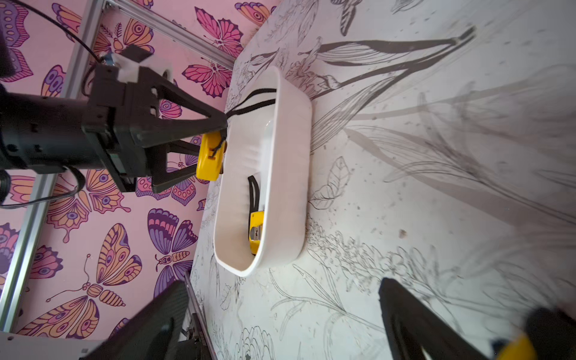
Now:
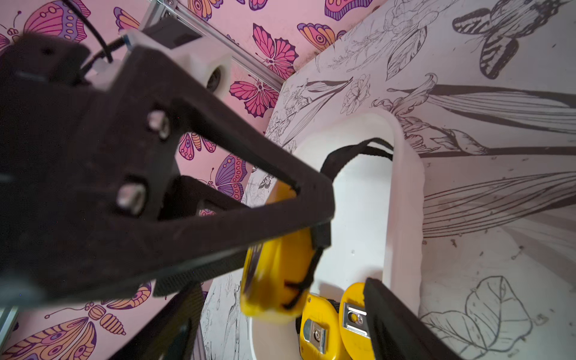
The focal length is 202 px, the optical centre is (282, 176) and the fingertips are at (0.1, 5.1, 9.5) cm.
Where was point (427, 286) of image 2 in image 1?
[313, 178]
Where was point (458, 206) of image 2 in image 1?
[327, 124]
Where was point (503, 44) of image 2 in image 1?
[350, 10]
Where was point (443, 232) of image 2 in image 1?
[321, 143]
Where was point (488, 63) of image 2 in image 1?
[343, 25]
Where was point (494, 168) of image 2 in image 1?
[342, 95]
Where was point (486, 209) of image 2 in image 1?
[338, 121]
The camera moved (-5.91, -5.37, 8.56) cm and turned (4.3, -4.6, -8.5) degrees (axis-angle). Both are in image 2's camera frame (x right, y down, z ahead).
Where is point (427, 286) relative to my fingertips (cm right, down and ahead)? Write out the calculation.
Same point in image 1: (313, 178)
Lens distortion: small
Without the rotation = (313, 178) rotated by (-4.3, 4.6, 8.5) degrees = (328, 199)
Disparity in x = 328 − 427 = -99 px
Pixels from centre = 328 − 282 = 46 px
Depth = (focal length × move right − pixels from centre × move ahead) ÷ disparity = (202 × (-5.91) − 46 × 8.56) ÷ (-99) = (-1193.82 − 393.76) ÷ (-99) = -1587.58 ÷ (-99) = 16.0 cm
Right of the camera ≈ 11.5 cm
Down from the camera ≈ 8.1 cm
From the fingertips = (right, down, depth) − fingertips = (11.5, 8.1, 16.0) − (0.1, 5.1, 9.5) = (11.4, 3.0, 6.5) cm
Between the fingers? no
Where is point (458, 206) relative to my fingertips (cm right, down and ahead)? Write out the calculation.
Same point in image 1: (327, 124)
Lens distortion: small
Without the rotation = (327, 124) rotated by (-4.3, 4.6, 8.5) degrees = (350, 147)
Disparity in x = 350 − 458 = -108 px
Pixels from centre = 350 − 282 = 68 px
Depth = (focal length × move right − pixels from centre × move ahead) ÷ disparity = (202 × (-5.91) − 68 × 8.56) ÷ (-108) = (-1193.82 − 582.08) ÷ (-108) = -1775.9 ÷ (-108) = 16.4 cm
Right of the camera = (x − centre x) × depth ÷ focal length = (458 − 282) × 16.4 ÷ 202 = 14.3 cm
Down from the camera = (y − centre y) × depth ÷ focal length = (206 − 176) × 16.4 ÷ 202 = 2.4 cm
From the fingertips = (right, down, depth) − fingertips = (14.3, 2.4, 16.4) − (0.1, 5.1, 9.5) = (14.2, -2.7, 6.9) cm
Between the fingers? no
